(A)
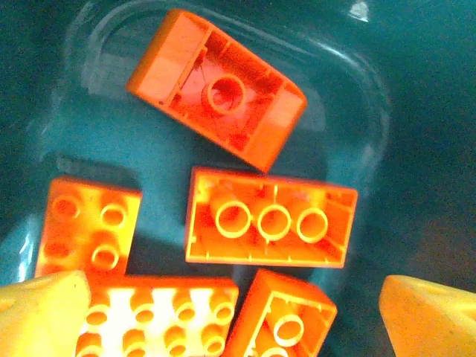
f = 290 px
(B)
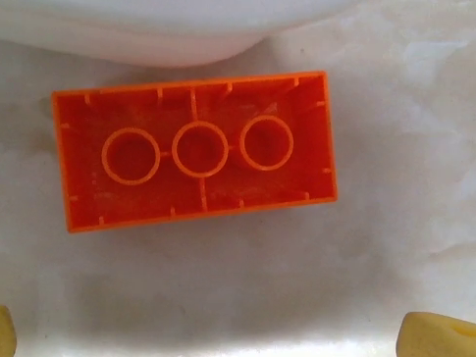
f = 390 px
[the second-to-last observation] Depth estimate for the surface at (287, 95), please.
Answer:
10.5 centimetres.
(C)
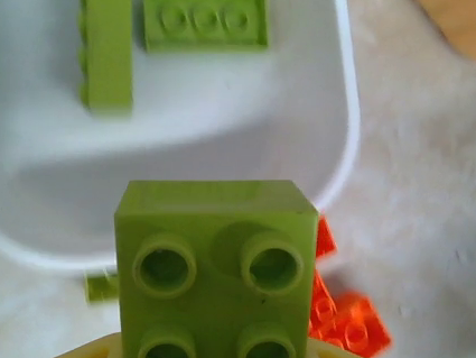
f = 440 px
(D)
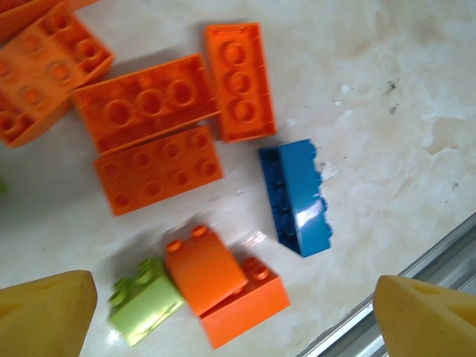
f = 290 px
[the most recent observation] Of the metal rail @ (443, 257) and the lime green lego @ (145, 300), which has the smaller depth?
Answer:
The lime green lego.
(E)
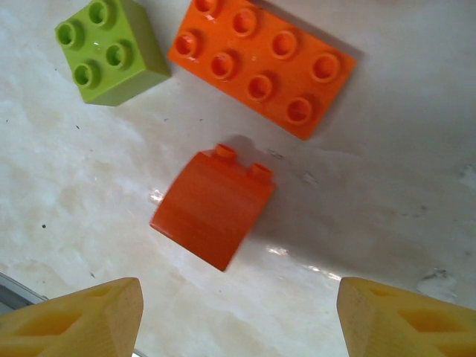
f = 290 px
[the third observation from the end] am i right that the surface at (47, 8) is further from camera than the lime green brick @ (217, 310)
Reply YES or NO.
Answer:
YES.
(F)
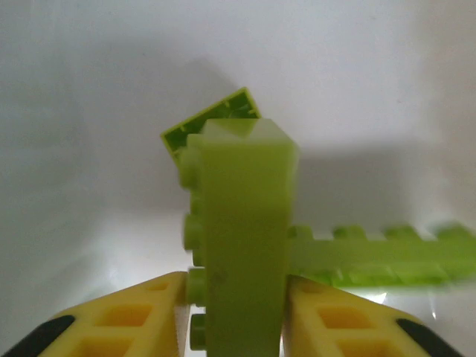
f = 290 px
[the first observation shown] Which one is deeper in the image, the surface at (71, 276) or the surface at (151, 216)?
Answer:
The surface at (151, 216).
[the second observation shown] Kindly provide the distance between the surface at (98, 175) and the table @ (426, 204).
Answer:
10.0 centimetres.
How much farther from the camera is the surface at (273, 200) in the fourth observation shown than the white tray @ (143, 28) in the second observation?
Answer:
14.2 centimetres.
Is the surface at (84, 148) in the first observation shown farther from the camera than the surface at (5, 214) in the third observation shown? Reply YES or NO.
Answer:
NO.
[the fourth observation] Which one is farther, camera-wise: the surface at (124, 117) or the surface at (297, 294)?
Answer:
The surface at (297, 294).
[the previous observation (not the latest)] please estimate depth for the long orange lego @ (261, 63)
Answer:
10.3 centimetres.
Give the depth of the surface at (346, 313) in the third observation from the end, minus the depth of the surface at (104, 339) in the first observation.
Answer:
10.3 centimetres.
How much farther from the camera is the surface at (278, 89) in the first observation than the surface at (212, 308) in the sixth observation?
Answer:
3.1 centimetres.
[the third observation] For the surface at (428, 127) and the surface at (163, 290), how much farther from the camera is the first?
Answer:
21.0 centimetres.
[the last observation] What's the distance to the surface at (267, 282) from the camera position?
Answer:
6.9 centimetres.
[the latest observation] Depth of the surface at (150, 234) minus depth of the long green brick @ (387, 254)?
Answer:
3.9 centimetres.
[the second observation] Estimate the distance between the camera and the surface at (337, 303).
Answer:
12.1 centimetres.
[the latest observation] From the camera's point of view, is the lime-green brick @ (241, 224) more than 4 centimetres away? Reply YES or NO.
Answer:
YES.
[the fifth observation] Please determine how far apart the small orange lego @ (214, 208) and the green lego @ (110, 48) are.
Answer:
6.9 centimetres.
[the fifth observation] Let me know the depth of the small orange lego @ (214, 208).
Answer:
10.2 centimetres.
